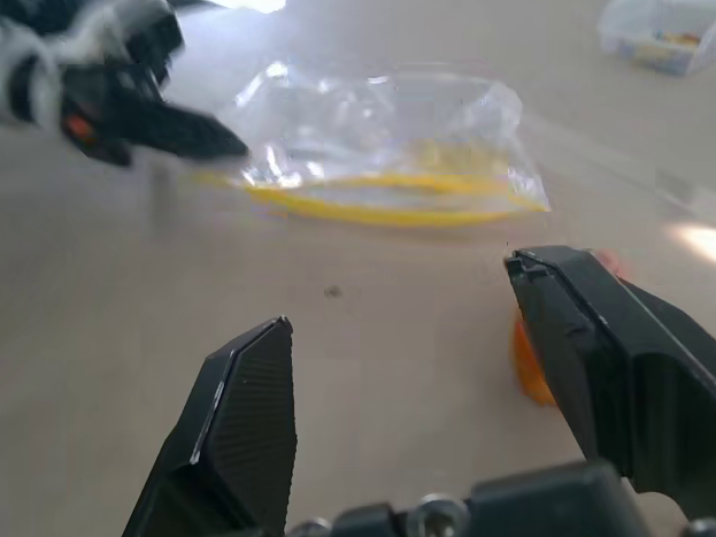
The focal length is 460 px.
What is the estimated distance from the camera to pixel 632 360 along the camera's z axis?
0.196 feet

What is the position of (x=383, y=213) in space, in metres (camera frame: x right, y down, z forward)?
(0.016, -0.034, 0.277)

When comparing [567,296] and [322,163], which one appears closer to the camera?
[567,296]

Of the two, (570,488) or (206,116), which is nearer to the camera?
(570,488)

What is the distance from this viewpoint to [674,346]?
61 mm

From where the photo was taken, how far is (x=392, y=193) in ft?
0.945

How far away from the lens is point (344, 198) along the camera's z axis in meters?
0.283

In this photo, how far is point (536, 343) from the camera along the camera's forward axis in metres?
0.082

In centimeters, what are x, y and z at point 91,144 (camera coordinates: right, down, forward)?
(-16.4, -7.7, 27.5)

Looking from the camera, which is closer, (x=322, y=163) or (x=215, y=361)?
(x=215, y=361)

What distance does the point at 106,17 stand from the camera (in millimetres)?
261

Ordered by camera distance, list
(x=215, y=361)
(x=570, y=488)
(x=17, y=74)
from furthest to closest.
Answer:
(x=17, y=74)
(x=215, y=361)
(x=570, y=488)

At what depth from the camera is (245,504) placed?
0.067 meters

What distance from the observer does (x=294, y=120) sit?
1.101 feet

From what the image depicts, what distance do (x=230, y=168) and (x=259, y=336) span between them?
0.223m

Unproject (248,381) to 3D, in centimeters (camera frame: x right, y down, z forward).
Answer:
(-1.9, 2.0, 7.9)

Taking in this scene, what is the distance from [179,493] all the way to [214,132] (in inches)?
9.97

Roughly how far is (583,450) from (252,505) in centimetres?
5.2

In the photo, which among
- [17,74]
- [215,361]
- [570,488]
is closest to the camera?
[570,488]

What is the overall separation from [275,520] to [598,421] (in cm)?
5.3

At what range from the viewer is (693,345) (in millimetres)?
61
